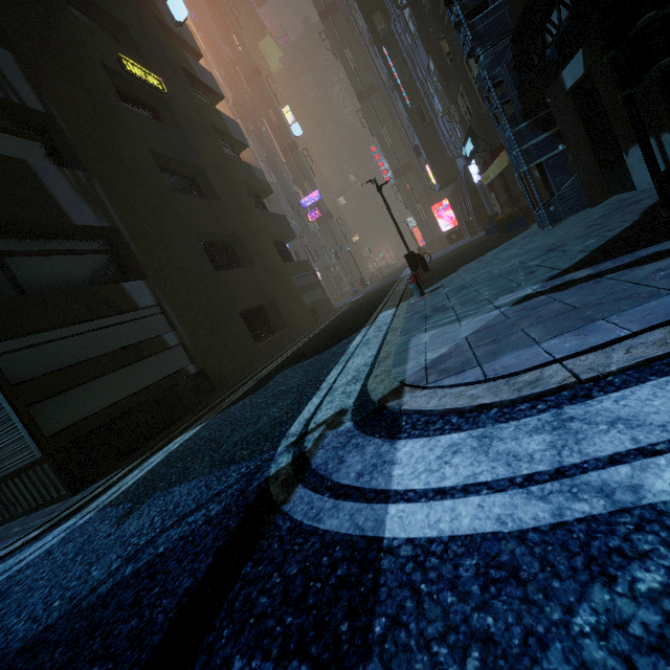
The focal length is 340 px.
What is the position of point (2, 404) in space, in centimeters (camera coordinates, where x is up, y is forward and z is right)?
(-110, 527, -523)

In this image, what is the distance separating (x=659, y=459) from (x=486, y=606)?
0.80 m

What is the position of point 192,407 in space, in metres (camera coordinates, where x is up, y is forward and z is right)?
(-1.78, 8.20, -3.50)

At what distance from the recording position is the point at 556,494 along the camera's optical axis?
1238 millimetres

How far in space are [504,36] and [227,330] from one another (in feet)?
32.9

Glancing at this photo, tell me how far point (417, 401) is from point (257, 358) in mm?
9716

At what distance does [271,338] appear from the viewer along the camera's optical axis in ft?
42.9

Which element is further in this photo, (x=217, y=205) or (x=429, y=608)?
(x=217, y=205)

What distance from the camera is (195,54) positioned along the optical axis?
62.7 ft

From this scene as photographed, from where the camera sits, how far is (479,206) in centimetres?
1967

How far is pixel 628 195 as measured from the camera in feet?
21.6

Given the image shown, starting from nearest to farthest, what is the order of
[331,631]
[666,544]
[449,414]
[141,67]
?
1. [666,544]
2. [331,631]
3. [449,414]
4. [141,67]

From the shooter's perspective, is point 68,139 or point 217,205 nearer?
point 68,139

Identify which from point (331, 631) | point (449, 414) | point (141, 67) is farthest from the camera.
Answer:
point (141, 67)

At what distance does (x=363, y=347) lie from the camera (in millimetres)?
5574

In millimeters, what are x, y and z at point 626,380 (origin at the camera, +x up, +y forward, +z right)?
(-228, 1678, 1460)

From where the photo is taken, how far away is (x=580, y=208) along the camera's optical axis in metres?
7.36

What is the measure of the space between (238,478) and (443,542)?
81.5 inches

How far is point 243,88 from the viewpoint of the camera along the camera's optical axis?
121 feet

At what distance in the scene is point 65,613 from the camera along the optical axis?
2164 mm

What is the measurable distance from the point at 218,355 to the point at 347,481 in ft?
28.5

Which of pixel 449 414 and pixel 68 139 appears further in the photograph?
pixel 68 139

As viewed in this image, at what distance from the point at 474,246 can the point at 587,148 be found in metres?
5.87
